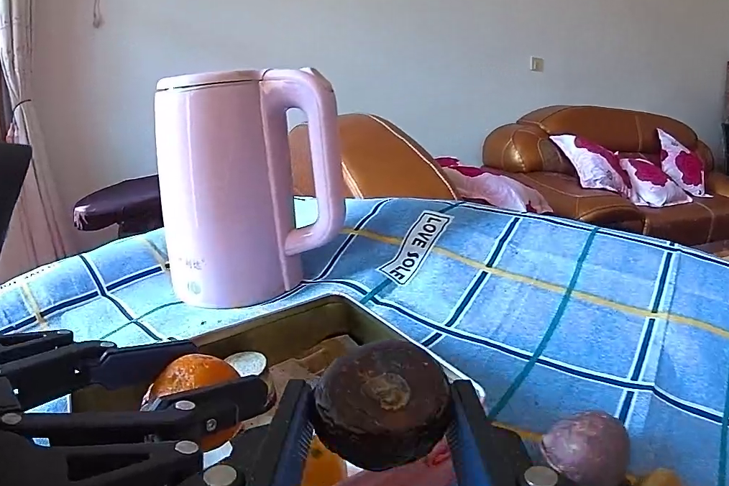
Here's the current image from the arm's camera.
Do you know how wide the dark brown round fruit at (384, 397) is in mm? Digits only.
33
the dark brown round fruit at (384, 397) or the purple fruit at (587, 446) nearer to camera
dark brown round fruit
